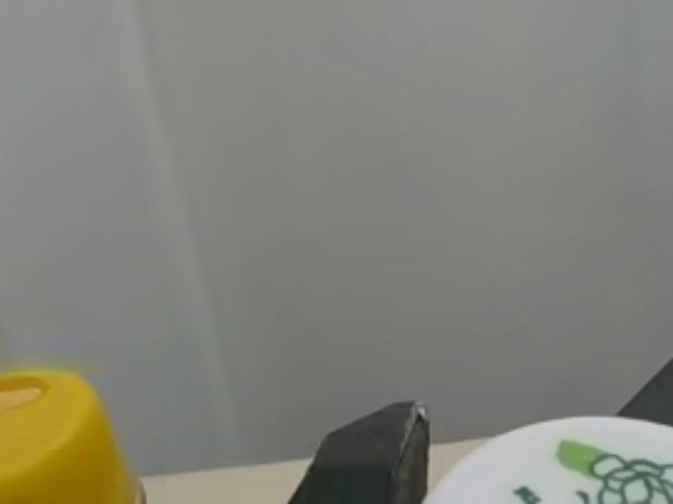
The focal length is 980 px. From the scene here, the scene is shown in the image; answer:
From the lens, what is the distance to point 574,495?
0.076 meters

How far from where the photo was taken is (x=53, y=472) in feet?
0.367

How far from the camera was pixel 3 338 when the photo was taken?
830 millimetres

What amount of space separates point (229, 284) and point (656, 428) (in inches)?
29.67

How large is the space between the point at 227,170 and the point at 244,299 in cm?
10.8

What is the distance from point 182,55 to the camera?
0.771 metres

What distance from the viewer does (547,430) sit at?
0.084 meters

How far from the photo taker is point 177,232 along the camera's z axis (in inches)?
31.98

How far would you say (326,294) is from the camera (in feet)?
2.712

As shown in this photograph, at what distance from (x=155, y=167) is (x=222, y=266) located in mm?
95

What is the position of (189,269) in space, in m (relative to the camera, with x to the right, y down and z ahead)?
(-0.116, 0.016, 0.822)

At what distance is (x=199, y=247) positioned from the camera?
0.817 metres

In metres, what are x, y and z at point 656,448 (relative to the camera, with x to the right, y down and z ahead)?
(0.027, 0.017, 0.080)

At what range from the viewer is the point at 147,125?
78.5 centimetres

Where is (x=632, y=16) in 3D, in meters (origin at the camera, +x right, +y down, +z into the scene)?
(0.221, -0.176, 0.723)
